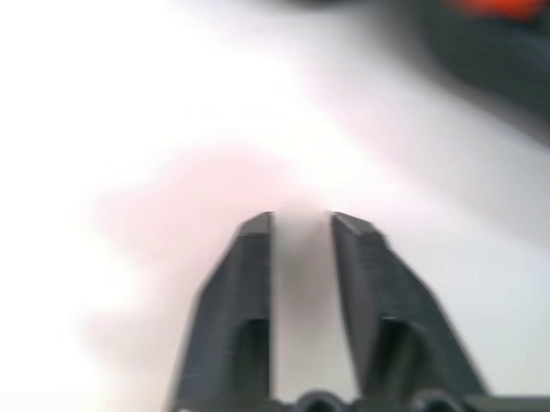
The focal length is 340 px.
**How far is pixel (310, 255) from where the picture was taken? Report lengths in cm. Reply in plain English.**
About 9.8 cm from the camera.

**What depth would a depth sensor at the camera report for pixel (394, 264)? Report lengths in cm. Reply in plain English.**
The camera is 7.2 cm from pixel (394, 264).

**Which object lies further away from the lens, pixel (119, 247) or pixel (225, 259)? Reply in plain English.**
I'd go with pixel (119, 247).

